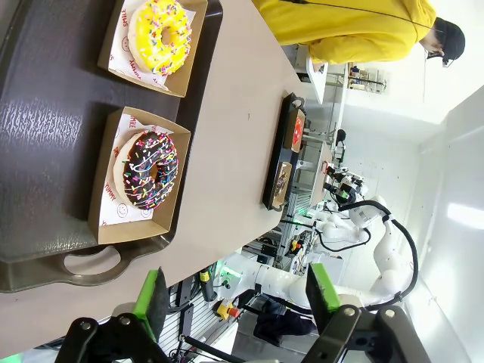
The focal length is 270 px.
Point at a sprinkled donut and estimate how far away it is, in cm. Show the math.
Position in the image: (145, 170)
Endpoints: (133, 205), (157, 132)
Span in pixels = sqrt((157 - 133)**2 + (205 - 132)**2) = 77 px
True span ~ 8.7 cm
Depth = focal length * true span / span in pixels = 270 * 8.7 / 77 = 30.5 cm
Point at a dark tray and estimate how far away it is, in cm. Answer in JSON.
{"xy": [57, 97], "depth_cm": 20.4}
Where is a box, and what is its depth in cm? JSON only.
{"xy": [128, 231], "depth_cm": 31.0}
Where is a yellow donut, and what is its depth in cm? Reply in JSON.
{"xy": [159, 54], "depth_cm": 26.6}
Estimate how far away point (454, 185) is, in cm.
290.5
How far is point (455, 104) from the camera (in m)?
3.26
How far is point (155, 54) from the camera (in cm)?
26.2
